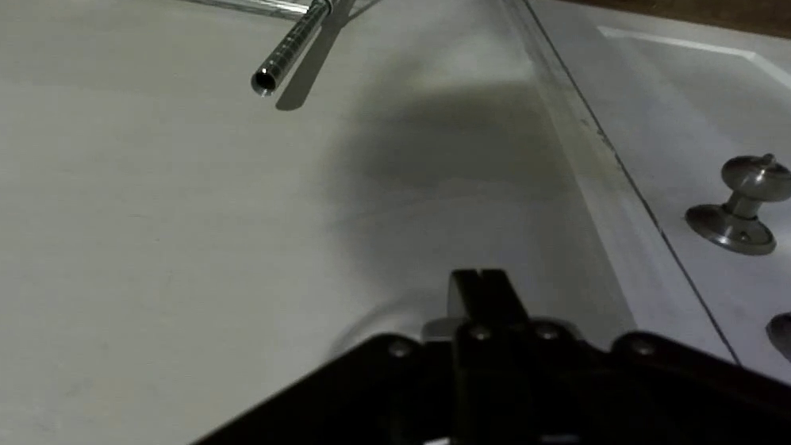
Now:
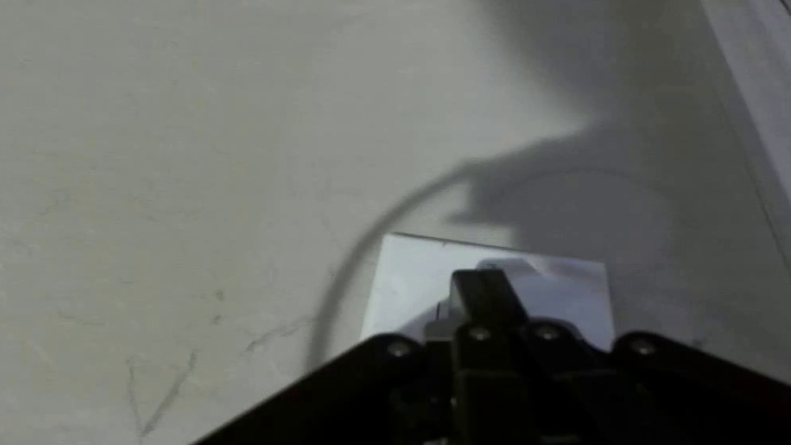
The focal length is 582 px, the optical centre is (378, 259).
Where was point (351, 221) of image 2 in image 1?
hidden
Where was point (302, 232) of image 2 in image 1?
hidden
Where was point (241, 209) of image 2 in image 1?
[238, 394]
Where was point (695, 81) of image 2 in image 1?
[590, 280]
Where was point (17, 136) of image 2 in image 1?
[33, 322]
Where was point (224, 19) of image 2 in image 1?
[210, 212]
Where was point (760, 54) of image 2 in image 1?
[636, 260]
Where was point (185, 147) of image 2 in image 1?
[185, 335]
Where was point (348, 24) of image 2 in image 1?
[316, 221]
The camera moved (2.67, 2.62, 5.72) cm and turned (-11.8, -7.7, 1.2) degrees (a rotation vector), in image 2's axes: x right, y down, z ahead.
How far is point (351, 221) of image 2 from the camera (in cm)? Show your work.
Match in image 1: hidden, so can't triangulate
Estimated depth ≈ 22.6 cm
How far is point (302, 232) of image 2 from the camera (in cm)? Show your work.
Match in image 1: hidden, so can't triangulate
Estimated depth ≈ 22.1 cm
